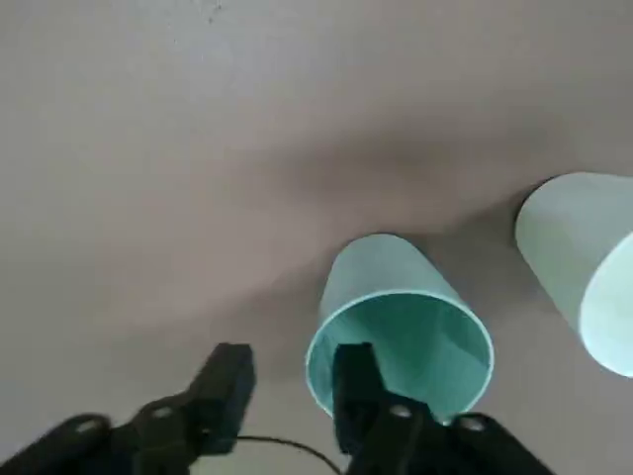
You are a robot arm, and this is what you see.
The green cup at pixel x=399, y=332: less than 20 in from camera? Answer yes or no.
yes

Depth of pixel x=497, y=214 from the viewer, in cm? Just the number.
21.3

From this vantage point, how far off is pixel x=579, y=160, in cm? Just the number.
20.0

